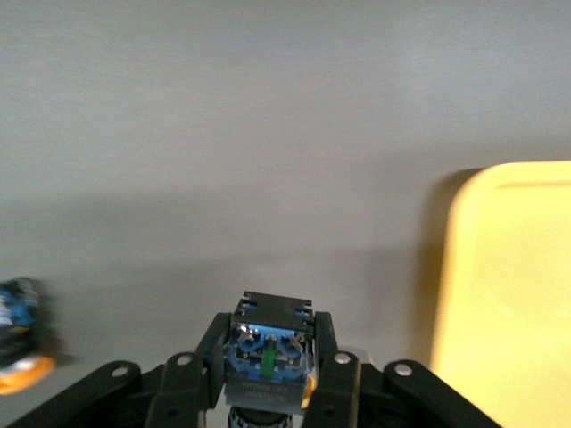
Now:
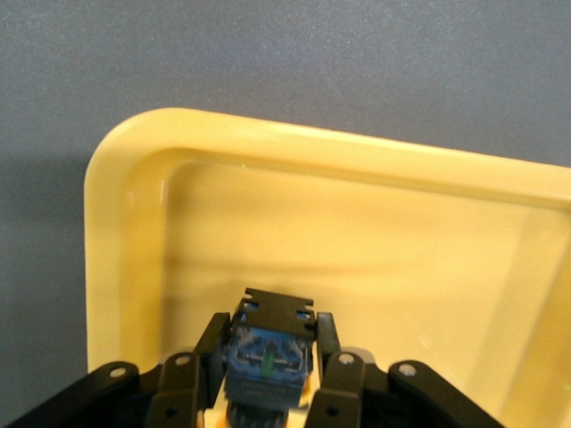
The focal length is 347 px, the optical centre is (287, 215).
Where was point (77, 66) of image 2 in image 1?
[415, 145]
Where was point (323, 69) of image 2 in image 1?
[552, 122]
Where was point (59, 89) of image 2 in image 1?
[404, 160]
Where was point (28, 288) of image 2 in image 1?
[374, 280]
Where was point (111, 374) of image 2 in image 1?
on the gripper
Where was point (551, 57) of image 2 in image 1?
out of view
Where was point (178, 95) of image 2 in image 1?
[469, 151]
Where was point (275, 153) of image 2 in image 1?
[549, 177]
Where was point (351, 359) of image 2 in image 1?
on the gripper
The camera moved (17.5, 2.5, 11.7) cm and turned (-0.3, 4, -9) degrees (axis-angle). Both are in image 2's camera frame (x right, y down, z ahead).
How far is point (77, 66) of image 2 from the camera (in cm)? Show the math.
Match in image 1: (415, 145)
Lens distortion: small
Without the rotation = (415, 145) rotated by (0.3, -4, 9) degrees = (398, 163)
Parallax in x = 398 - 77 = 321 px
Pixels from centre = 398 - 287 = 111 px
Depth = (focal length * move right - pixels from centre * move ahead) / parallax = (347 * 17.5 - 111 * 11.7) / 321 = (6072.5 - 1298.7) / 321 = 4773.8 / 321 = 14.9 cm
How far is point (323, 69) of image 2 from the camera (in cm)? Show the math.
Match in image 1: (552, 122)
Lens distortion: small
Without the rotation = (552, 122) rotated by (0.3, -4, 9) degrees = (526, 163)
Parallax in x = 526 - 323 = 203 px
Pixels from centre = 526 - 287 = 239 px
Depth = (focal length * move right - pixels from centre * move ahead) / parallax = (347 * 17.5 - 239 * 11.7) / 203 = (6072.5 - 2796.3) / 203 = 3276.2 / 203 = 16.1 cm
